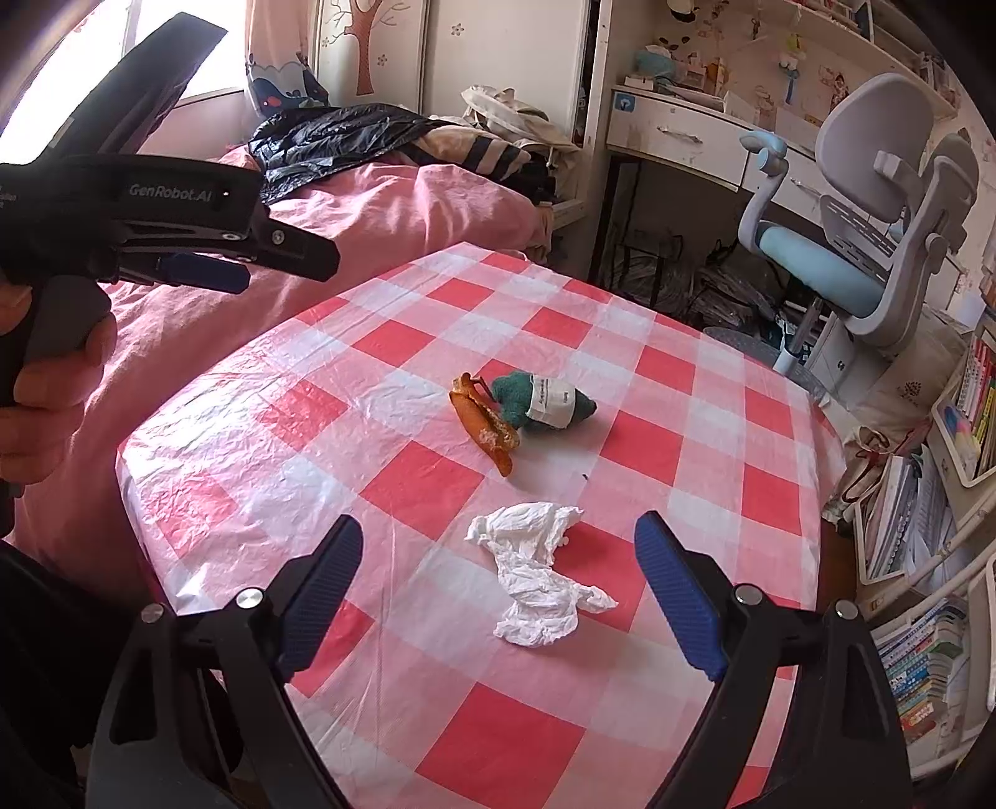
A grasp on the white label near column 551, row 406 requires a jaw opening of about 3.0 centimeters.
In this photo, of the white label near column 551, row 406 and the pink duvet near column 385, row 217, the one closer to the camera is the white label.
